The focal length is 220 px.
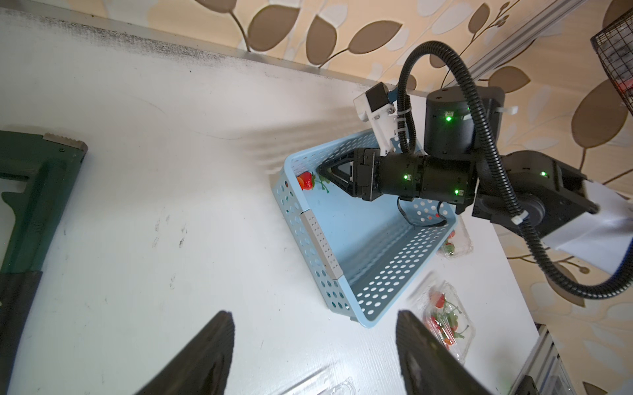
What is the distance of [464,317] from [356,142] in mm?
376

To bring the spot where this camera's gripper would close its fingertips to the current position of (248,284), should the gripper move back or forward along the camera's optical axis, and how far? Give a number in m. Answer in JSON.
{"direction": "forward", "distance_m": 0.177}

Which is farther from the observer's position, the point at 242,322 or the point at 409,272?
the point at 409,272

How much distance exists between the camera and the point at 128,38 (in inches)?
11.52

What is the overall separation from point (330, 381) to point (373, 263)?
0.558 feet

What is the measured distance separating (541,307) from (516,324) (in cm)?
17.2

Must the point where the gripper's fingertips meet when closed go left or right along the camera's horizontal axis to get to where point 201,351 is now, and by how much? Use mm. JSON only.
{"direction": "left", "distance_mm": 37}

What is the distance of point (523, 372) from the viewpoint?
1.635ft

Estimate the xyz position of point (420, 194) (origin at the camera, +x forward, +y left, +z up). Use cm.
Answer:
(28.8, -13.7, 0.2)

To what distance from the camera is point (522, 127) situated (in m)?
0.62

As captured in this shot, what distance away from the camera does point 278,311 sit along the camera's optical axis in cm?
28.0

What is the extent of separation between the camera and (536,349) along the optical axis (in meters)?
0.56

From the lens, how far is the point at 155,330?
0.22 m

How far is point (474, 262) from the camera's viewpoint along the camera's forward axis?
53.6 cm

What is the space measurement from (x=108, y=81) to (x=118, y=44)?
57 millimetres

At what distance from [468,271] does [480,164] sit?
0.39 metres

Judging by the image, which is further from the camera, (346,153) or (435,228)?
(435,228)

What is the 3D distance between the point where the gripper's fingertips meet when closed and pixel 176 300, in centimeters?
20.9

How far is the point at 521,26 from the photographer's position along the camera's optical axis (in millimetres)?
577

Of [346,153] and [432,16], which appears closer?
[346,153]

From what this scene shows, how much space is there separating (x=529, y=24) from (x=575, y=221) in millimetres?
646

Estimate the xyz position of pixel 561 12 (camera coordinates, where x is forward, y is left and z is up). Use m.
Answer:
(0.521, -0.584, 0.409)

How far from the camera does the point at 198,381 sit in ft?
0.23

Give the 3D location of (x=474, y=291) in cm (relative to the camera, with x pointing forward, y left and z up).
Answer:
(50.1, -36.2, -20.4)

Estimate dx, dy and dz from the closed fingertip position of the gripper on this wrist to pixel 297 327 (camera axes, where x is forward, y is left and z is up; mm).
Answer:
(191, 23, -109)

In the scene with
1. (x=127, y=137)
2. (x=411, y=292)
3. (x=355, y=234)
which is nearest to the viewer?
(x=127, y=137)

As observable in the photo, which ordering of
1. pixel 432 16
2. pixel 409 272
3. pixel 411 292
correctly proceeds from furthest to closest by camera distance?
pixel 432 16, pixel 411 292, pixel 409 272
